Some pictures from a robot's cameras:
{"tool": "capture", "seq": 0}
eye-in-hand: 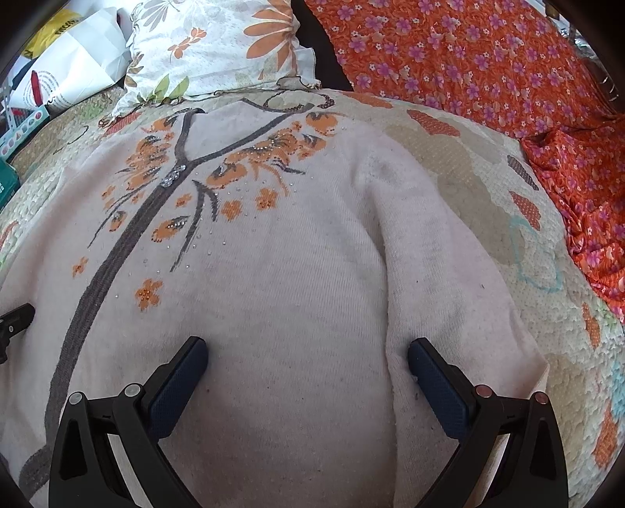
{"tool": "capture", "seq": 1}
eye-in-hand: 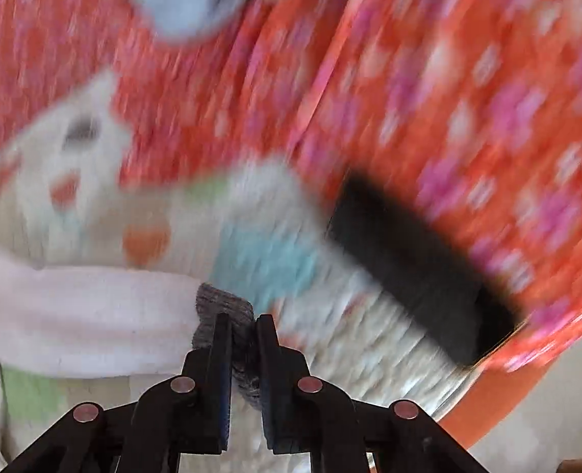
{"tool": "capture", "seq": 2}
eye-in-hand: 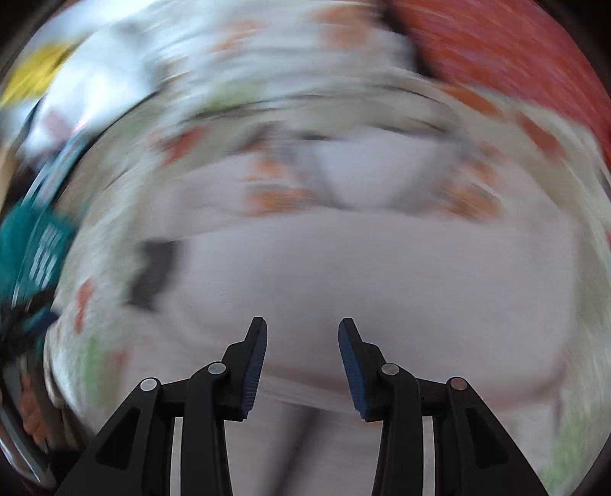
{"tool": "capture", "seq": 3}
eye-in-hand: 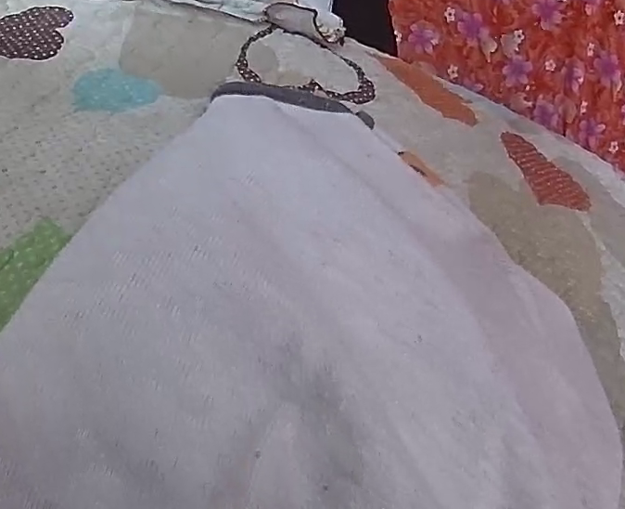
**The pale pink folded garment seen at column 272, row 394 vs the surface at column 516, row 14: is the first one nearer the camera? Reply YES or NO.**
YES.

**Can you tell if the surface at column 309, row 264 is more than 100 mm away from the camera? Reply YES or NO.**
YES.

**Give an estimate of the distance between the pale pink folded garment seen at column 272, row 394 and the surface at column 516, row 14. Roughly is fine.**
~497 mm.

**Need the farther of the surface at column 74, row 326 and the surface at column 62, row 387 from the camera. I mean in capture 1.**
The surface at column 74, row 326.

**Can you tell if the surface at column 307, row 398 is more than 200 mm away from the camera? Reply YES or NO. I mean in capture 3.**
NO.

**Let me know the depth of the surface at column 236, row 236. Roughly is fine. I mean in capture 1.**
~294 mm.

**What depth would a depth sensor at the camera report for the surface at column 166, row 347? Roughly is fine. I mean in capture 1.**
~243 mm.

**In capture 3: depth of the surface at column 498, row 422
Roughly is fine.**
~170 mm.

